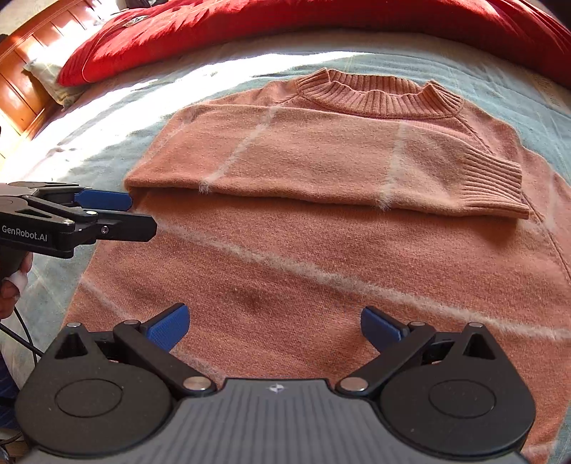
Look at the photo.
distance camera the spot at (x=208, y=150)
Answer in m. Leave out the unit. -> 0.254
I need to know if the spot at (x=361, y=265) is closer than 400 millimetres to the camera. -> Yep
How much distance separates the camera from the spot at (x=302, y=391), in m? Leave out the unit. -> 0.055
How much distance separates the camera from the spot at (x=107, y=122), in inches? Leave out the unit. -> 17.1
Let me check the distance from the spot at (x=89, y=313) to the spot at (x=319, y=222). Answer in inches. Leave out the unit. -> 9.2
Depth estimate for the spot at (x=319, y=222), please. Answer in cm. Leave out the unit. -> 19.1
